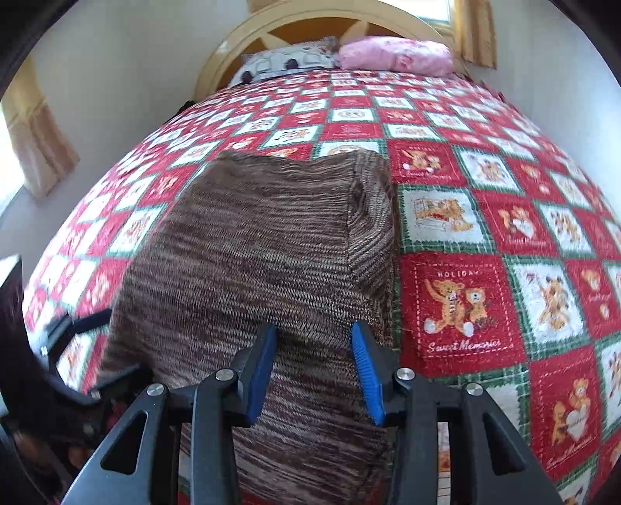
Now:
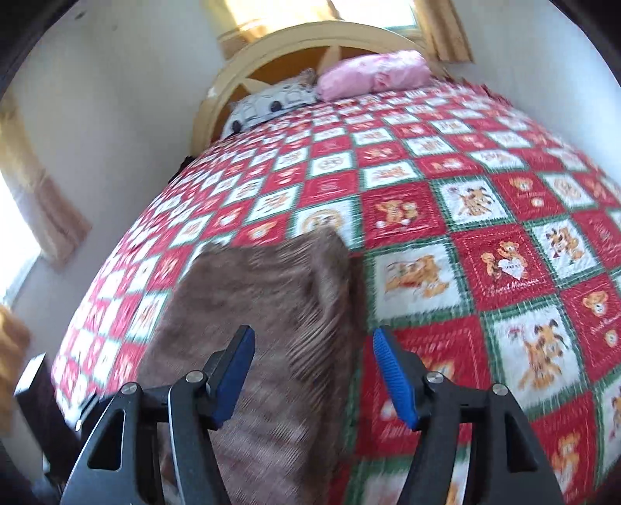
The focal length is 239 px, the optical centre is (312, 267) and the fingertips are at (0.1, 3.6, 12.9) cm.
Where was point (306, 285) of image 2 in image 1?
[353, 195]
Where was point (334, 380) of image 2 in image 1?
[387, 292]
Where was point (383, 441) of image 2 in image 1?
[430, 357]
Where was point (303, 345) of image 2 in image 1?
[361, 250]
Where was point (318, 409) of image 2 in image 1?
[381, 319]
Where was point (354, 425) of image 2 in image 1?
[398, 343]
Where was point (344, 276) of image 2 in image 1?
[389, 196]
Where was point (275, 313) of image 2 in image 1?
[317, 217]
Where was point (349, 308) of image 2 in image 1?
[395, 224]
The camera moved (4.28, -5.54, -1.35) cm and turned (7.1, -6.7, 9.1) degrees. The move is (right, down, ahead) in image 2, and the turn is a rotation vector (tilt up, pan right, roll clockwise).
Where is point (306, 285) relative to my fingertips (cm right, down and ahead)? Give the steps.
Match in image 1: (353, 195)
Lens distortion: small
Without the rotation = (353, 195) rotated by (-7.1, 6.7, -9.1) degrees = (371, 217)
Parallax in y = 217 − 285 = -68 px
Pixels from centre = 217 − 267 = -50 px
Depth = (focal length × move down − pixels from centre × move ahead) ÷ parallax = (239 × (-5.54) − (-50) × (-1.35)) ÷ (-68) = (-1324.06 − 67.5) ÷ (-68) = -1391.56 ÷ (-68) = 20.5 cm
Right of the camera = (x − centre x) × depth ÷ focal length = (306 − 312) × 20.5 ÷ 239 = -0.5 cm
Down from the camera = (y − centre y) × depth ÷ focal length = (285 − 267) × 20.5 ÷ 239 = 1.5 cm
Offset = (right, down, depth) − fingertips = (-0.5, 1.5, 20.5) − (0.1, 3.6, 12.9) = (-0.6, -2.1, 7.6) cm
If I closed now, would that point be between the fingertips? no
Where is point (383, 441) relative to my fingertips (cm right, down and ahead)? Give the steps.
Match in image 1: (430, 357)
Lens distortion: large, but it mostly cancels out here
Without the rotation = (430, 357) rotated by (-7.1, 6.7, -9.1) degrees = (492, 376)
Parallax in x = 492 − 383 = 109 px
Pixels from centre = 492 − 312 = 180 px
Depth = (focal length × move right − pixels from centre × move ahead) ÷ parallax = (239 × 4.28 − 180 × (-1.35)) ÷ 109 = (1022.92 − (-243)) ÷ 109 = 1265.92 ÷ 109 = 11.6 cm
Right of the camera ≈ 4.4 cm
Down from the camera ≈ 11.0 cm
Offset = (right, down, depth) − fingertips = (4.4, 11.0, 11.6) − (0.1, 3.6, 12.9) = (4.3, 7.4, -1.3) cm
If I closed now, would that point be between the fingertips? no
